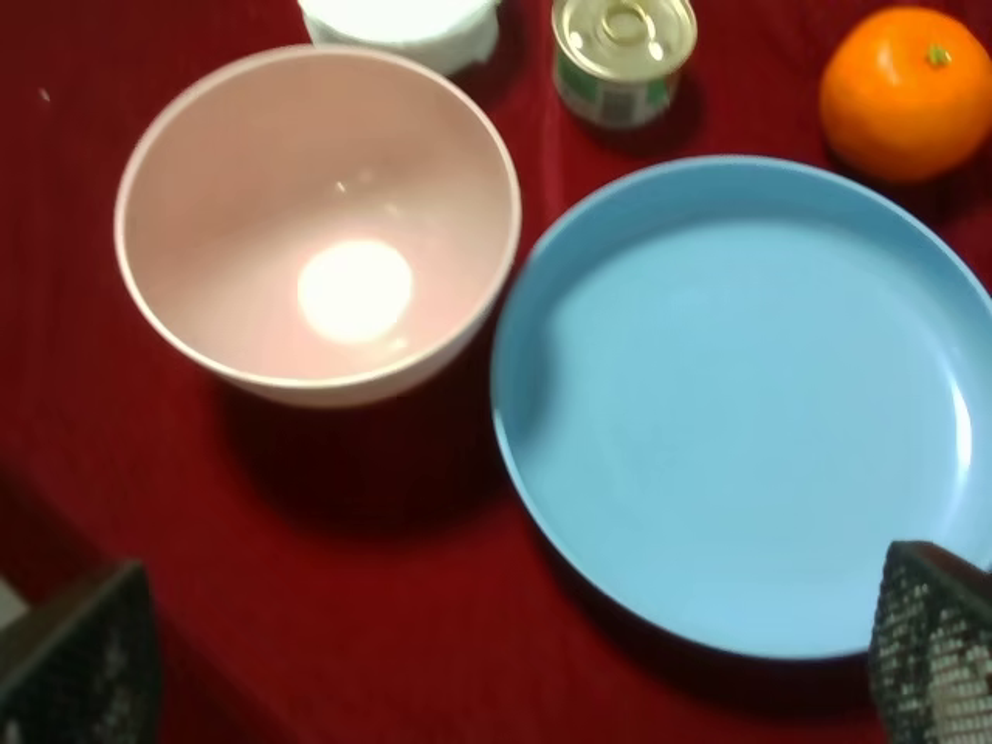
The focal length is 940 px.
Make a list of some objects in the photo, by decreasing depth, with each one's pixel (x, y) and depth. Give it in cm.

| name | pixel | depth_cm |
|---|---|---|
| small tin can | [619, 64] | 42.9 |
| pink bowl | [304, 225] | 42.2 |
| orange fruit | [907, 93] | 40.6 |
| blue plate | [723, 388] | 40.2 |

